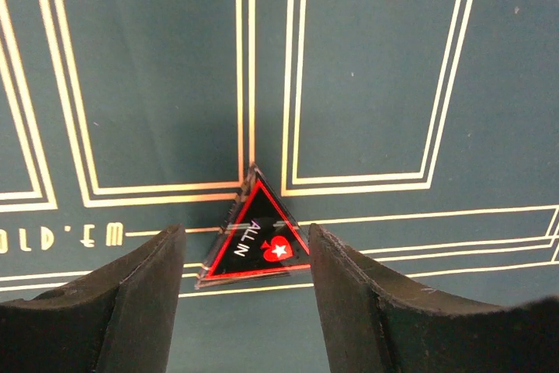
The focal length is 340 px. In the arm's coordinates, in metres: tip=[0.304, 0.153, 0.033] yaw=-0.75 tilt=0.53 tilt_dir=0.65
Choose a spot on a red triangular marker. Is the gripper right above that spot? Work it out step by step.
Red triangular marker: at (260, 249)
Going straight down, the gripper lands at: (241, 235)
Error right in the image ≈ 0.009 m
Error up in the image ≈ -0.008 m
Image right, in the arm's axes = (cos(yaw), sin(yaw)) = (cos(-0.75), sin(-0.75)) = (0.732, -0.682)
Image up, in the arm's axes = (-sin(yaw), cos(yaw)) = (0.682, 0.732)
Move = error right × image right + error up × image up = 0.009 × (0.732, -0.682) + (-0.008) × (0.682, 0.732) = (0.001, -0.012) m
Goal = tip + move = (0.304, 0.153) + (0.001, -0.012) = (0.305, 0.141) m
Length of the move = √(0.001² + (-0.012)²) = 0.012 m
Lined up (within 0.02 m)? 0.012 < 0.02, so yes
